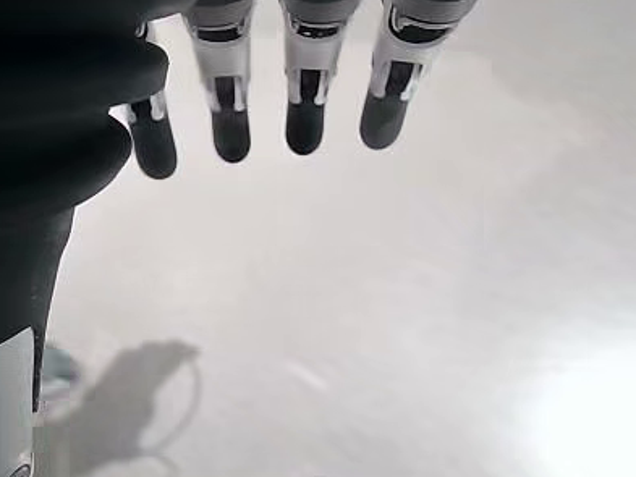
camera-nearest of the surface at (330, 101) and the surface at (54, 364):
The surface at (54, 364)
the surface at (46, 422) depth from viewpoint:
61.2 centimetres
straight-line distance the surface at (330, 101) to the surface at (272, 295):
27.7 centimetres
camera range to the surface at (515, 303):
57.8 centimetres
the surface at (397, 267) camera distance:
60.7 centimetres
est. distance the surface at (54, 364) to the surface at (515, 303):
53.1 centimetres
sensor-to-surface at (580, 2) distance:
67.1 centimetres
the surface at (272, 295) camera distance:
61.9 centimetres
